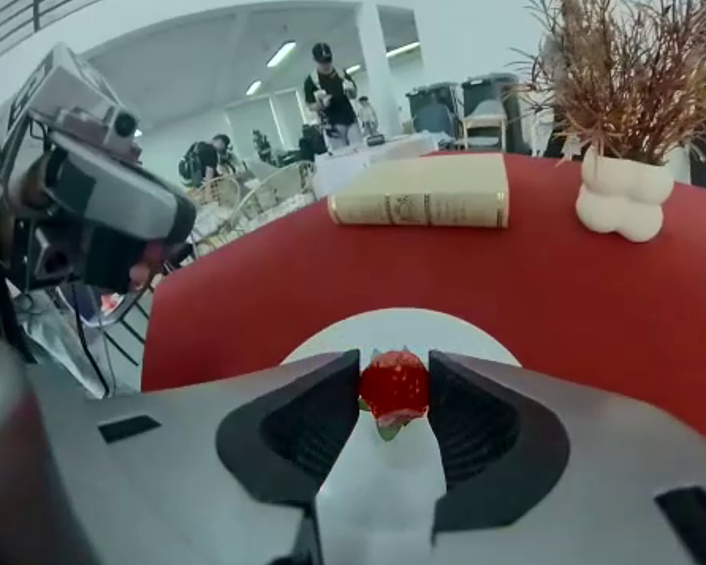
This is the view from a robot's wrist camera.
Q1. How far does the spot at (409, 144) lie from the point of view of this shot?
A1. 1.32 m.

Q2. Which of the white plate at (458, 333) and the spot at (486, 54) is at the greater distance from the camera?
A2. The spot at (486, 54).

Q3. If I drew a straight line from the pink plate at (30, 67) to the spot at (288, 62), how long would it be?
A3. No pink plate in this image.

Q4. Where in the image can you see a red strawberry?
A4. (393, 383)

Q5. Need the farther of the spot at (436, 84) and the spot at (233, 103) from the camera.
A5. The spot at (233, 103).

